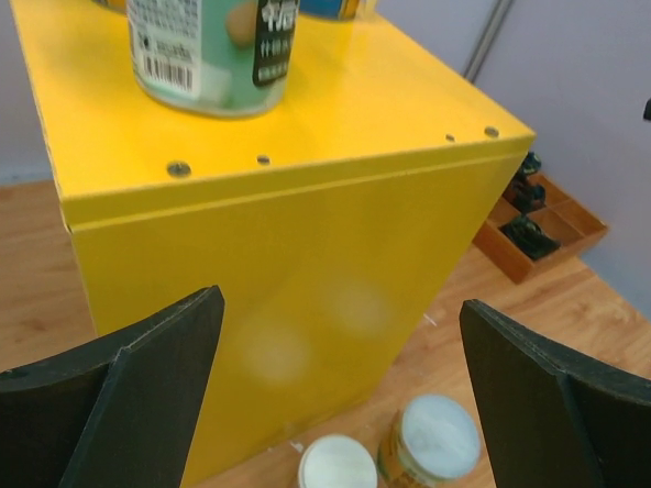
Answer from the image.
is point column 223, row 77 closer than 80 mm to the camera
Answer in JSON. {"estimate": false}
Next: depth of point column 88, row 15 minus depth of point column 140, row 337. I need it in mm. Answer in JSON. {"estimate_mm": 118}
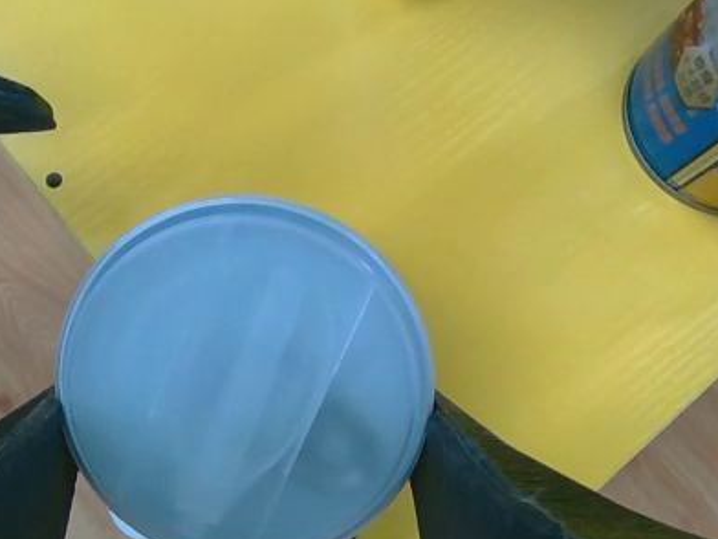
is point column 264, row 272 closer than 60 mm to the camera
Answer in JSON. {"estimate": false}
